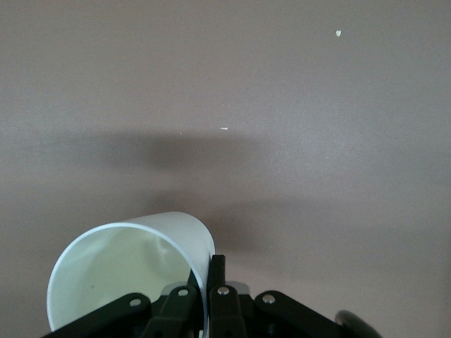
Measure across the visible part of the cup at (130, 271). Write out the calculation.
Physical size: about 7.3 cm
Opposite edges: (53, 269), (207, 274)
Size in pixels = sqrt((207 - 53)^2 + (274 - 269)^2) = 154 px
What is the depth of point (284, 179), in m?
0.240
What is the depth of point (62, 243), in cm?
25.7
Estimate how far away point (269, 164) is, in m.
0.240
